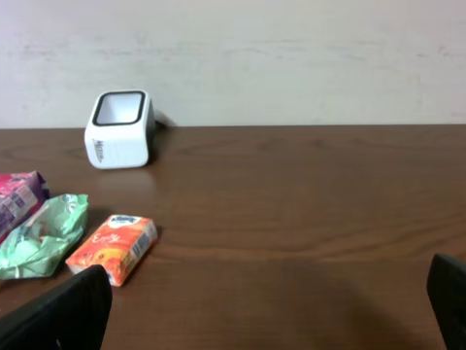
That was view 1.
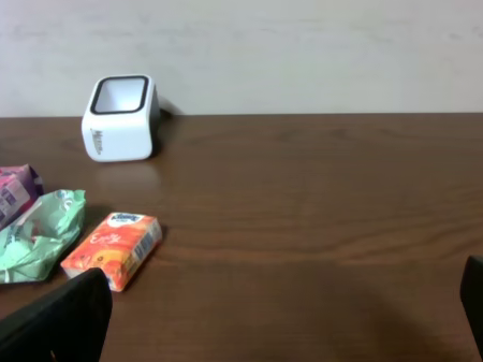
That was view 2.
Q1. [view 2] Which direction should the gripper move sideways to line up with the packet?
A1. Left.

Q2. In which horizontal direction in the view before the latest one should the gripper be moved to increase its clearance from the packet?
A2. Right.

